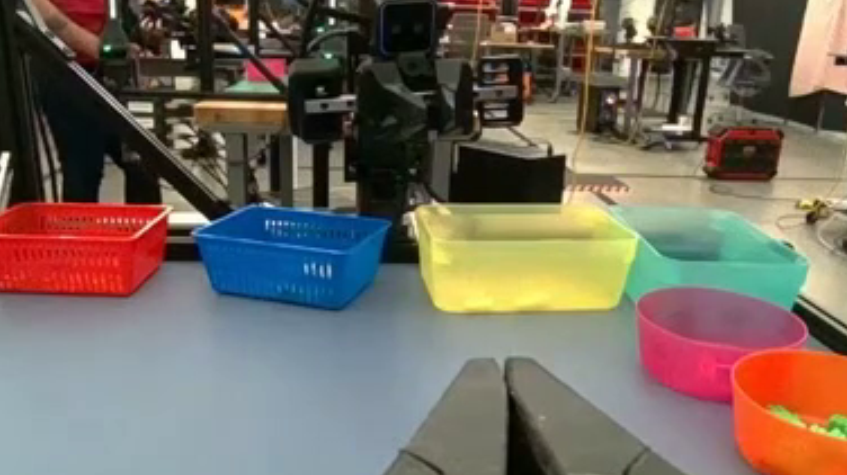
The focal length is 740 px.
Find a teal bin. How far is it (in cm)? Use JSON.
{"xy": [685, 228], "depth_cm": 76.1}
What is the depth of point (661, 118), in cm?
572.4
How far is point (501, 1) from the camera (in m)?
5.19
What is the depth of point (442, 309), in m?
0.64
